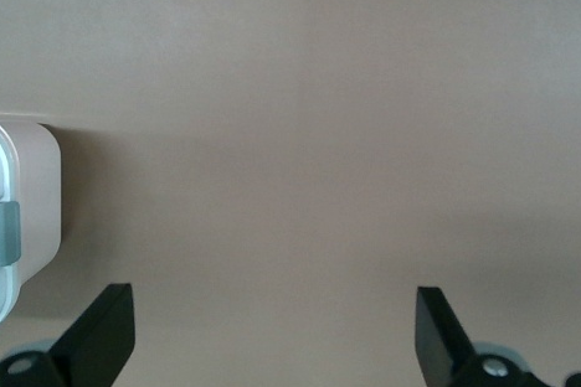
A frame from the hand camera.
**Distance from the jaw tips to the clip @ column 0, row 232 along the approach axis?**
Roughly 311 millimetres.

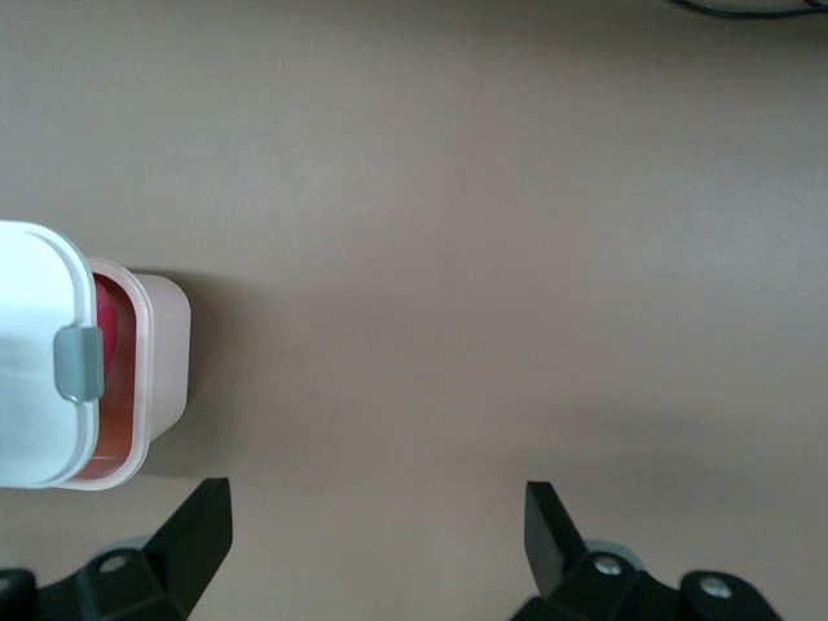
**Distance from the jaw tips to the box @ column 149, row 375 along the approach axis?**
Roughly 329 millimetres.

